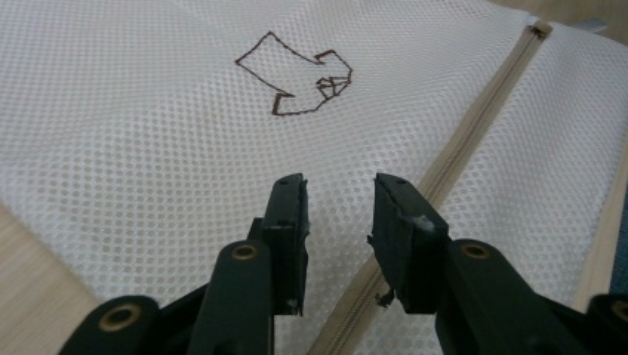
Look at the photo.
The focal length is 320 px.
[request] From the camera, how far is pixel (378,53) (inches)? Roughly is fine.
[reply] 8 in
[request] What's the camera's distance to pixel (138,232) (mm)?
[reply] 140 mm
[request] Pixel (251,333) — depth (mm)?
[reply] 48 mm
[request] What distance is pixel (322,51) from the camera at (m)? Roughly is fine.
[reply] 0.20 m
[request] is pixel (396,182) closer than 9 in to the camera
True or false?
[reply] true
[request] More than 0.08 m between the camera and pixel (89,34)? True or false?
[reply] true
